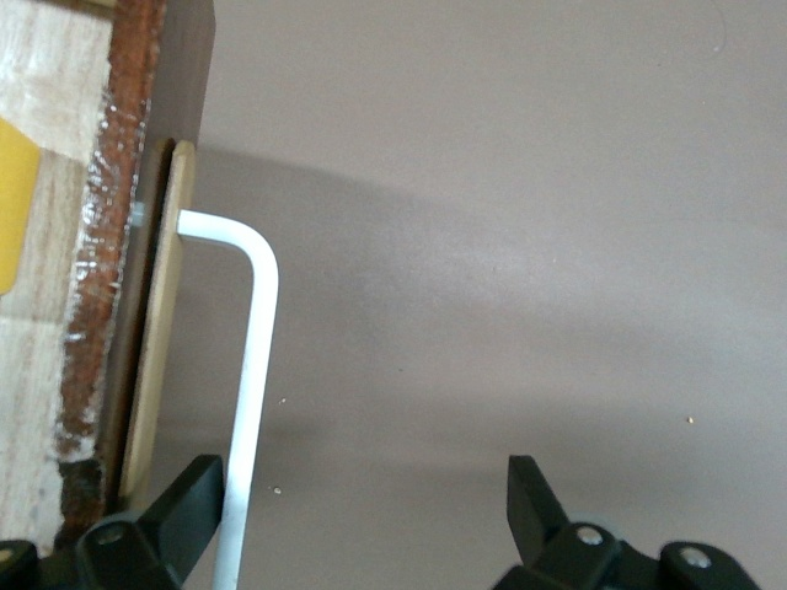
In the camera picture, the jaws need to travel toward the yellow block near <15, 203> by going up.
With the gripper as reference, the yellow block near <15, 203> sits to the left.
